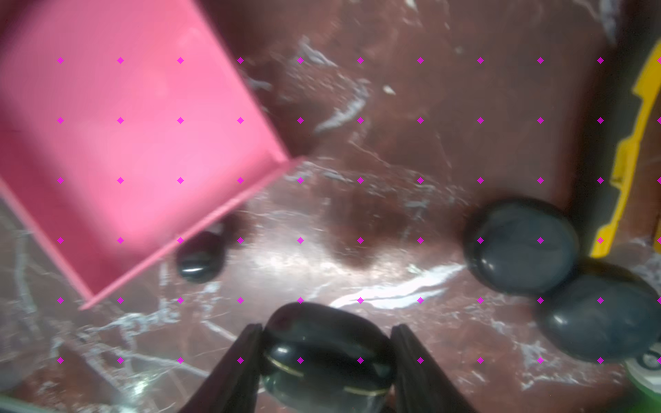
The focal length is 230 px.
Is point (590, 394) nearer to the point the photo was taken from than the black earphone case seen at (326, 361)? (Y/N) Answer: N
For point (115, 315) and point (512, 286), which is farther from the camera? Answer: point (115, 315)
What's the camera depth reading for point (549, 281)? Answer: 11.3 centimetres
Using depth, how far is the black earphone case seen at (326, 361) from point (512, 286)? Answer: 10.2 centimetres
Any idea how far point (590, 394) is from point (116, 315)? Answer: 35.9 centimetres
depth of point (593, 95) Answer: 11.1 centimetres
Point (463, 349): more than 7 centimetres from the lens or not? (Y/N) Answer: Y
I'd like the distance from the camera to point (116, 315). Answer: 21.2 centimetres
